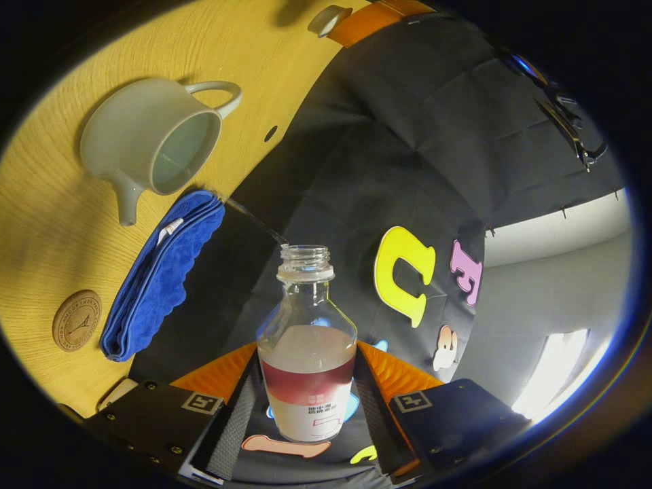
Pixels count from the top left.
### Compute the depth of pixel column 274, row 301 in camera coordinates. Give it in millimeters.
480 mm

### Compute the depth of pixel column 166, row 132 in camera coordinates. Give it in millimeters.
67 mm

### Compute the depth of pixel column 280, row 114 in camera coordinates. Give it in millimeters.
453 mm

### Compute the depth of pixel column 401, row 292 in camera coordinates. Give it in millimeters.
656 mm

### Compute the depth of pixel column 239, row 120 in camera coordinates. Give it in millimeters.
274 mm

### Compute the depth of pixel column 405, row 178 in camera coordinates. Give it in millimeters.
754 mm

